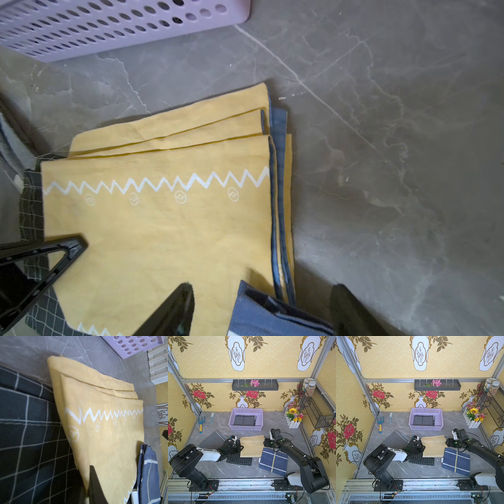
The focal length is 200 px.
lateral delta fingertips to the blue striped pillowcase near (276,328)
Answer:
Right 0.5 inches.
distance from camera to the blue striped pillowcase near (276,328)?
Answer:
5.4 inches.
